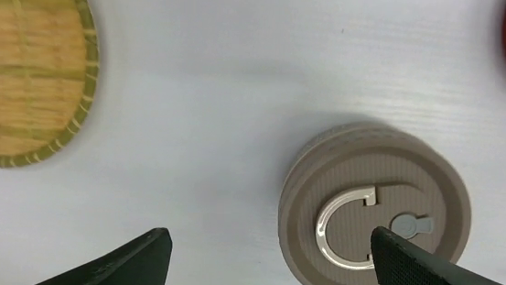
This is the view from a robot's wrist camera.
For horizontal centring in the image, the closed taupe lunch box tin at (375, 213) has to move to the left.
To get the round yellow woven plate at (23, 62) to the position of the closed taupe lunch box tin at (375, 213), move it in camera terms 24.1 centimetres right, 10.6 centimetres down and 4.3 centimetres back.
